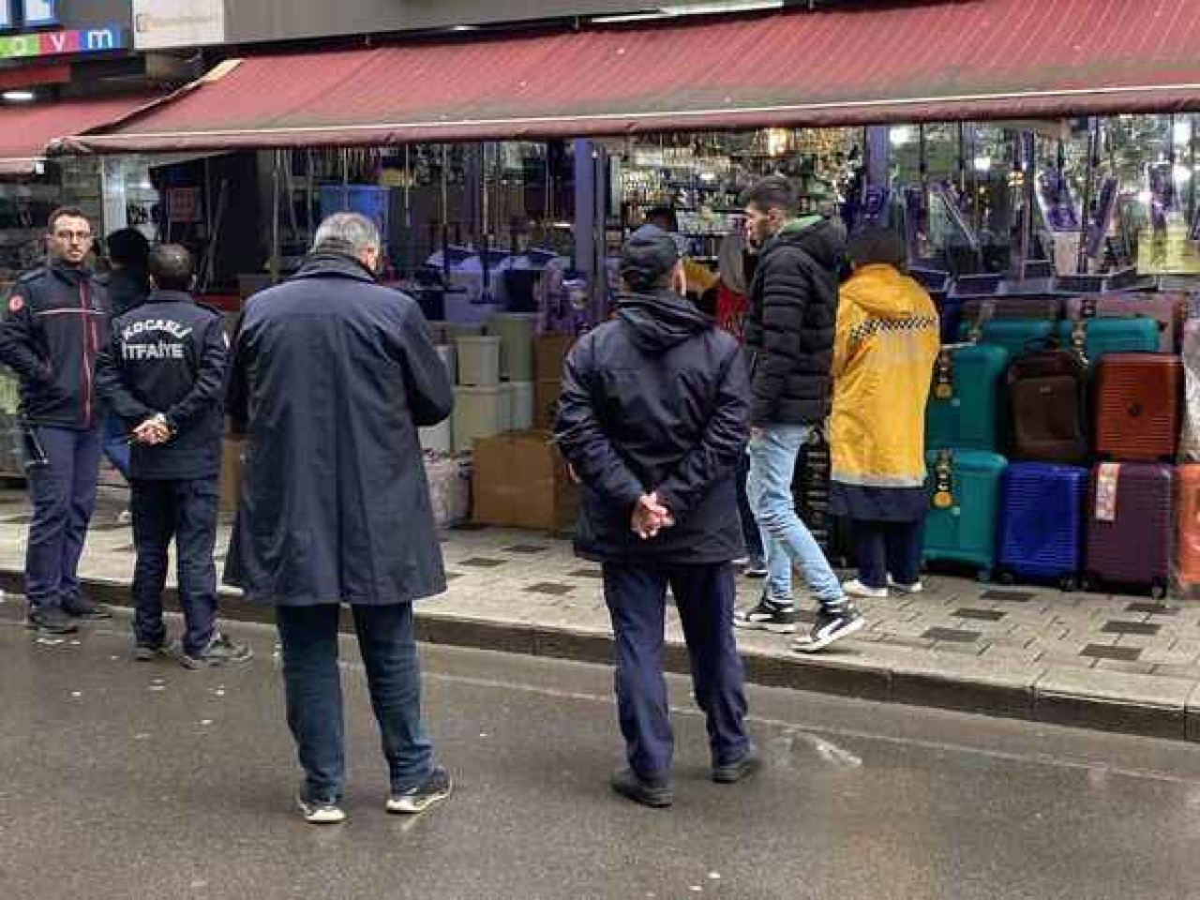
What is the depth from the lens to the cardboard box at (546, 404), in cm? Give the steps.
Opposite edges: (546, 380), (546, 430)
Real size parallel to the image plane ≈ 31.8 cm
Size in pixels = 430 − 380 = 50 px
Focal length ≈ 1490 px
Distance = focal length × real size ÷ size in pixels = 1490 × 31.8 ÷ 50 = 947.6 cm
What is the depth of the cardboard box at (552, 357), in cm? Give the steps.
Opposite edges: (552, 333), (552, 381)
Real size parallel to the image plane ≈ 31.0 cm
Size in pixels = 381 − 333 = 48 px
Distance = focal length × real size ÷ size in pixels = 1490 × 31.0 ÷ 48 = 962.3 cm
